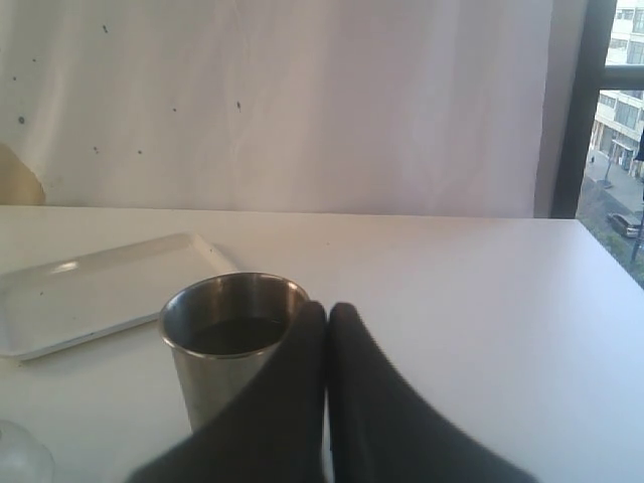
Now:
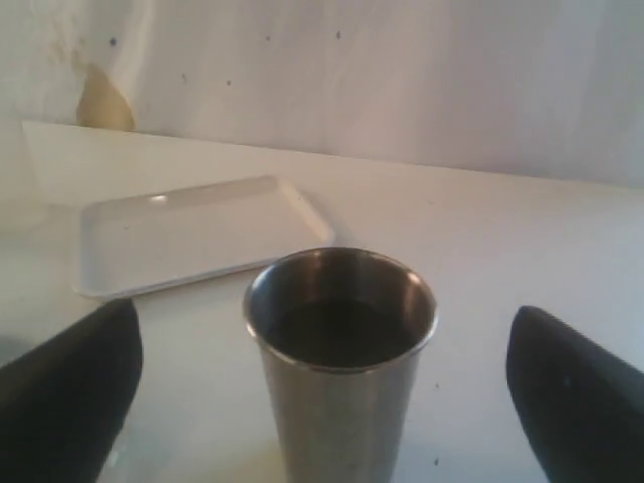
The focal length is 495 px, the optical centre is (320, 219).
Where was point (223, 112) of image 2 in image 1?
[135, 179]
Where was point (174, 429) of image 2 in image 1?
[102, 457]
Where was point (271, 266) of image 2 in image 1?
[181, 292]
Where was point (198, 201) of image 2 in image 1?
[114, 262]
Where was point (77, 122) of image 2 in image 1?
out of view
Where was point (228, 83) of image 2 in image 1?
[138, 152]
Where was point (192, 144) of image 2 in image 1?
[105, 211]
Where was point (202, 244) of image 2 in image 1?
[120, 299]
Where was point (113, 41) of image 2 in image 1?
[21, 119]
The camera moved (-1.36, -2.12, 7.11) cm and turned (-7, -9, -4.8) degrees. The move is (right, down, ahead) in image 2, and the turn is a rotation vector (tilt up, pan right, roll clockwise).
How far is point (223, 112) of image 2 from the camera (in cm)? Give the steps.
In image 1: (135, 179)
Lens distortion: small
Without the rotation = (135, 179) rotated by (7, 9, 4.8) degrees = (223, 108)
Parallax in y = 108 - 112 = -4 px, too small to triangulate
Depth by eye ≈ 73.2 cm
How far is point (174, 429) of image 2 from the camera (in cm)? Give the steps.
In image 1: (102, 457)
Lens distortion: small
Without the rotation = (102, 457) rotated by (7, 9, 4.8) degrees = (182, 362)
Parallax in y = 362 - 429 = -67 px
Pixels from centre = 362 - 219 = 143 px
Depth = (focal length * move down - pixels from centre * move ahead) / parallax = (495 * (-2.12) - 143 * 7.11) / (-67) = (-1049.4 - 1016.73) / (-67) = -2066.13 / (-67) = 30.8 cm
